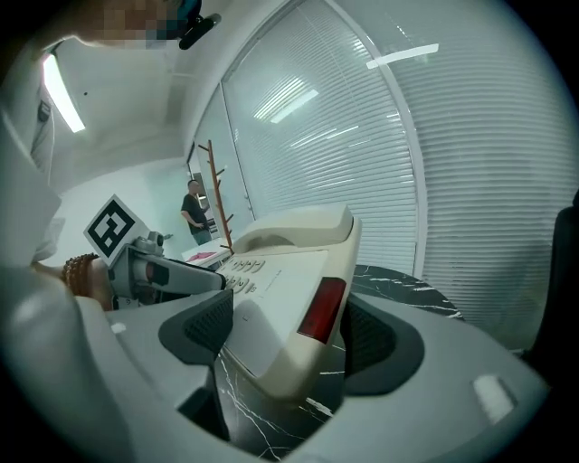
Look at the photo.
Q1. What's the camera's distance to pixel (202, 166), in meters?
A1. 1.82

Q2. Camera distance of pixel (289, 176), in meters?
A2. 0.80

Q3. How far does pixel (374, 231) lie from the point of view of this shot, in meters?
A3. 0.57

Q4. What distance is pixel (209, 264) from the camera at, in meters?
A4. 1.25

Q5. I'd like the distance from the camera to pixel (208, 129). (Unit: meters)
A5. 1.32

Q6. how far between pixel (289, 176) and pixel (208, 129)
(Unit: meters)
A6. 1.45

